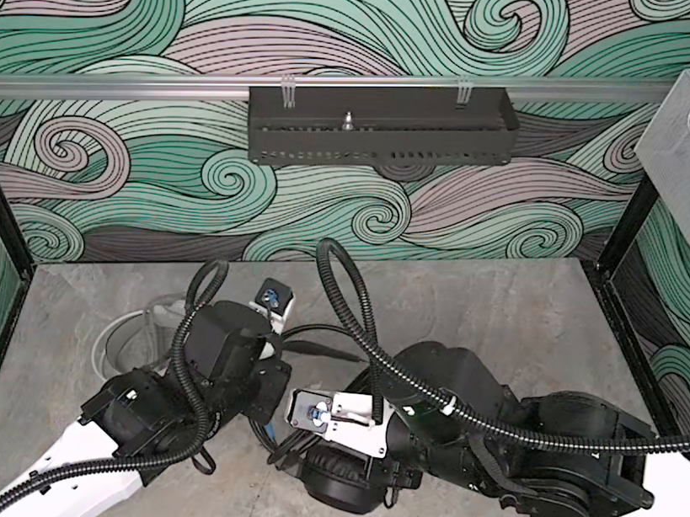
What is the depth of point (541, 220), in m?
1.220
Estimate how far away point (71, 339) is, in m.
1.125
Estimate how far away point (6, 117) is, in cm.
104.0
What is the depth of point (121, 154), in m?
1.107
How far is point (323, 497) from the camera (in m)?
0.667
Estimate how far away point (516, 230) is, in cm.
124.4
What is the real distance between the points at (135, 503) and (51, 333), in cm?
39.8
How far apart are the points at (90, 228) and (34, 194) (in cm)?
11.8
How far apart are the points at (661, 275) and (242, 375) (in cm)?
93.4
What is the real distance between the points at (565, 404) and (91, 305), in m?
0.954
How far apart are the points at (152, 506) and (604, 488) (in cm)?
69.1
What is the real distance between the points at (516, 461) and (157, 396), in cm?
28.1
